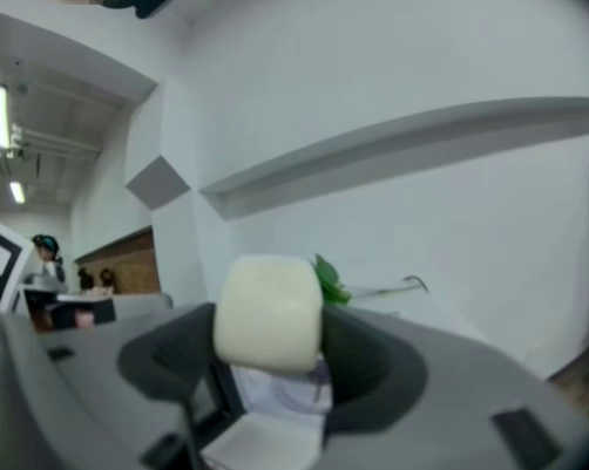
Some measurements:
The spot at [288, 69] and the pale cream food at [268, 313]: which is further from the camera?
Answer: It's the spot at [288, 69].
The spot at [410, 100] or the spot at [117, 277], farther from camera?
Answer: The spot at [117, 277] is further.
I'd like to know the distance between the spot at [158, 73] and the spot at [369, 135]. Give it in m.
Answer: About 1.159 m apart.
When you look at this picture and think about how far things are from the camera, which would you say is nearer, the spot at [331, 83] or the spot at [158, 73]?
Answer: The spot at [331, 83] is in front.
what is distance of the spot at [369, 135] to the camera
Give it in m.
Answer: I'd estimate 0.547 m.
What's the spatial distance between the pale cream food at [268, 313] and the spot at [117, 277]? Give it in m.
Answer: About 2.481 m apart.
Checking: how far is the spot at [422, 235] from my camera right now? Give it in m.
Answer: Maybe 0.587 m.
